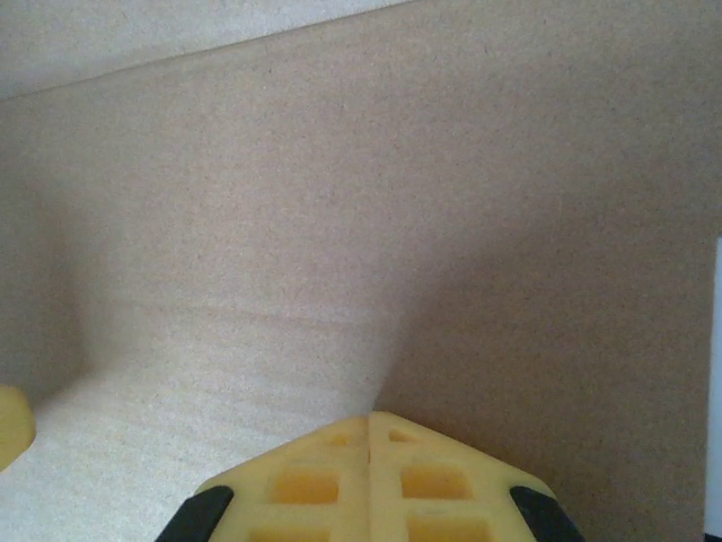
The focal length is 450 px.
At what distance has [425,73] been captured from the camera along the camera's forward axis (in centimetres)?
9.2

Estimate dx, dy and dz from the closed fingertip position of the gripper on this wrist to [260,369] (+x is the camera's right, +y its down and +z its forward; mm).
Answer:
(-27, -12, 15)

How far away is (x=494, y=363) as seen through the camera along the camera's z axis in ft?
0.28

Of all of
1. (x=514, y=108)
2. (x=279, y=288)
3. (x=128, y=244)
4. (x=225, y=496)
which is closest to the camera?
(x=225, y=496)

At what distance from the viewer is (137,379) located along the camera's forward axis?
0.13 metres

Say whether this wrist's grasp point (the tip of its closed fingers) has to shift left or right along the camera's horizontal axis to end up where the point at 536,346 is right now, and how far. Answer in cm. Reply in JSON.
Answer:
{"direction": "right", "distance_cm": 3.0}

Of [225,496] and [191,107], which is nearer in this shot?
[225,496]

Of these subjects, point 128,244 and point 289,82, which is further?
point 128,244

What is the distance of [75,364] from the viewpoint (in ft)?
0.46

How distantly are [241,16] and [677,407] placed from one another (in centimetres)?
12.8

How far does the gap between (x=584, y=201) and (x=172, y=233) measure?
102 mm

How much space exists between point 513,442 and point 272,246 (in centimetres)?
6.8

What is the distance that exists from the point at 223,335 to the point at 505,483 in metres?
0.08

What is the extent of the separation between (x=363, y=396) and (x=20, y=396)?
3.59 inches

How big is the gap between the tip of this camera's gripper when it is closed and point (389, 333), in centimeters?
2.3

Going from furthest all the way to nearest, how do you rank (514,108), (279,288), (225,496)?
(279,288) > (514,108) > (225,496)

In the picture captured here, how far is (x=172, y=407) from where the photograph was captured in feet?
0.40

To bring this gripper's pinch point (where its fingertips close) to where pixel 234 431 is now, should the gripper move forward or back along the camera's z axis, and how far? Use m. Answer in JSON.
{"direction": "forward", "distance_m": 0.018}

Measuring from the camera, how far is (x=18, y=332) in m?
0.15

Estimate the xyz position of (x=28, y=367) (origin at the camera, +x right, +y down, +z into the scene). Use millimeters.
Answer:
(-114, 31, 151)

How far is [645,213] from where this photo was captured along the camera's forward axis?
0.07m

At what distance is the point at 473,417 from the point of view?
8.6 centimetres

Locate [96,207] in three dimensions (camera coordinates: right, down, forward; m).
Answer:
(-0.082, -0.021, 0.138)

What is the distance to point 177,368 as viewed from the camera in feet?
0.40

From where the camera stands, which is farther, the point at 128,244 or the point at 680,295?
the point at 128,244

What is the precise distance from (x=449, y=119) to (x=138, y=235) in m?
0.09

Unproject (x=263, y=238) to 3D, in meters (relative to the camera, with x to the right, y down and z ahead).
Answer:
(-0.024, -0.009, 0.109)
